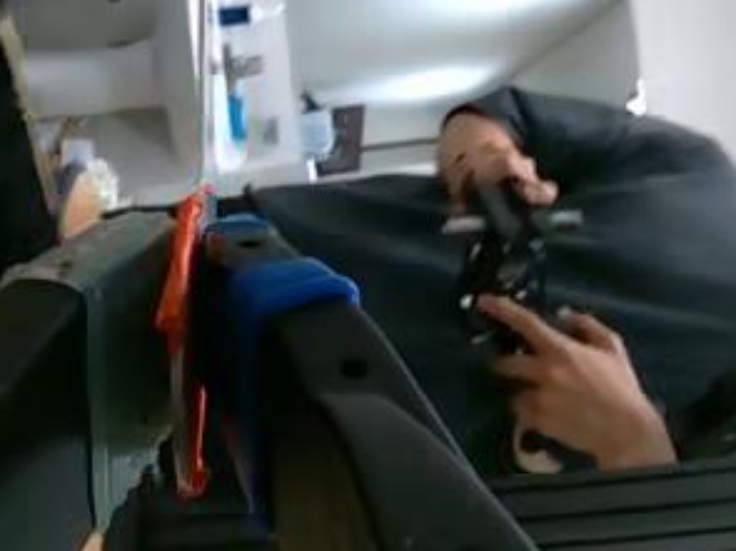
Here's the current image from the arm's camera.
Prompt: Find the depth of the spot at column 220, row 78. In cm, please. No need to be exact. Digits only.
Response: 254

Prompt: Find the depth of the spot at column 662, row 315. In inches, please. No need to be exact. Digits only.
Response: 41

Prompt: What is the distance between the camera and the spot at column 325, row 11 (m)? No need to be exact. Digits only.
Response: 2.85

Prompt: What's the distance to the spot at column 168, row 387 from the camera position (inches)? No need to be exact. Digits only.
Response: 5

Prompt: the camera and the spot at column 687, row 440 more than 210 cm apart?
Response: nope

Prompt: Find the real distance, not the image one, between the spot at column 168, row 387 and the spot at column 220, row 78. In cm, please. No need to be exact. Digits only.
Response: 251

